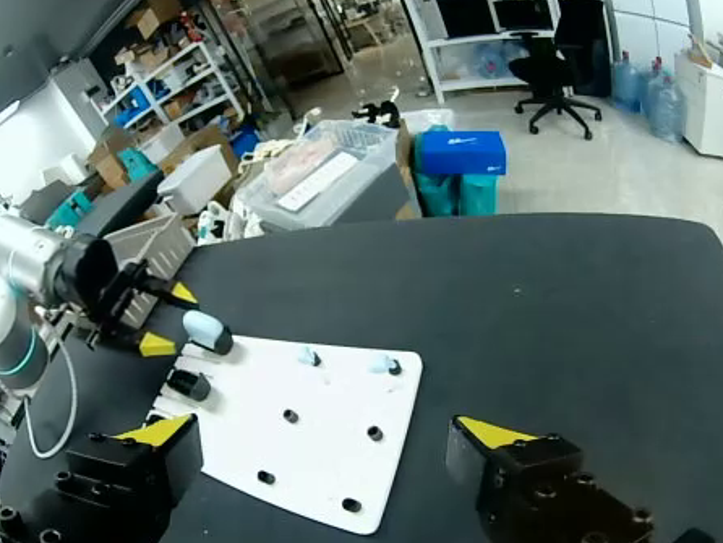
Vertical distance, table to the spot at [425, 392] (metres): 0.000
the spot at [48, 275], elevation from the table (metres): 0.195
